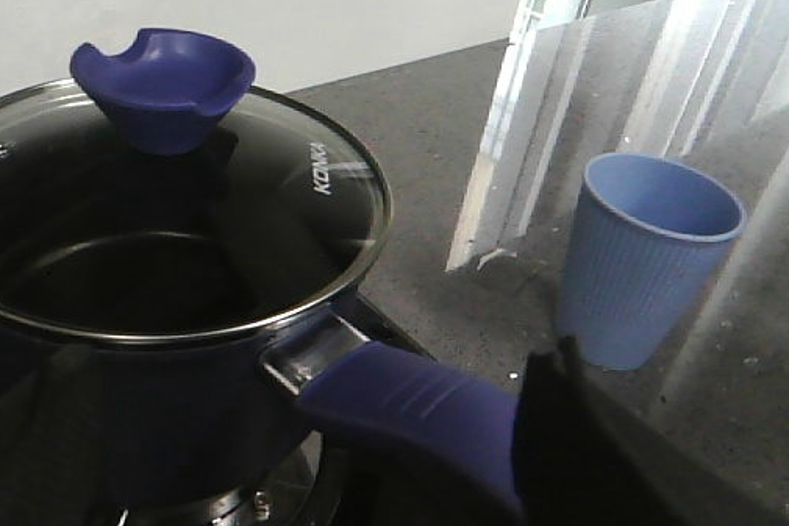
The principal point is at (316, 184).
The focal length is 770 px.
pos of the light blue ribbed cup relative to cam, x right, y down, z forward, in centimeters -> 16.6, 4.9, 39.2
